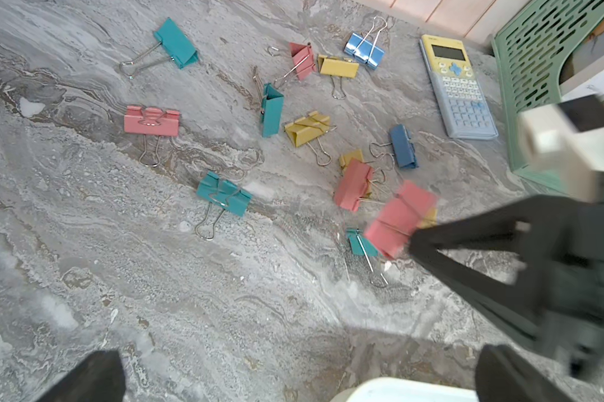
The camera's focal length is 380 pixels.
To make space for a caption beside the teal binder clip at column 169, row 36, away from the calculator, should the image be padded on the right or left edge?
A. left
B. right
A
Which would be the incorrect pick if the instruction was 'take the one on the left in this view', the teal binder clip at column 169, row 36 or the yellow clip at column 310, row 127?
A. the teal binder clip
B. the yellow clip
B
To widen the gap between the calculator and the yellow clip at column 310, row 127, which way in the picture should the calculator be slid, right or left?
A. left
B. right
B
